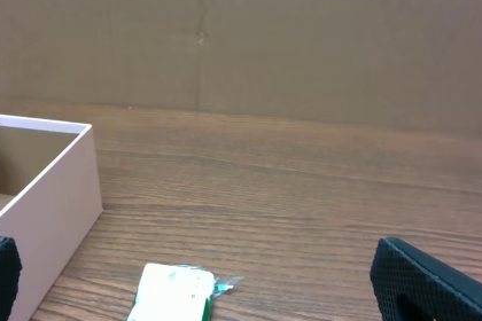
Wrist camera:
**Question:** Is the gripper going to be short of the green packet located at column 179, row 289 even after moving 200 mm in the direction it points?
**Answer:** Nope.

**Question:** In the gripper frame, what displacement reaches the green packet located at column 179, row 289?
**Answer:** Left by 9 mm, down by 160 mm and forward by 132 mm.

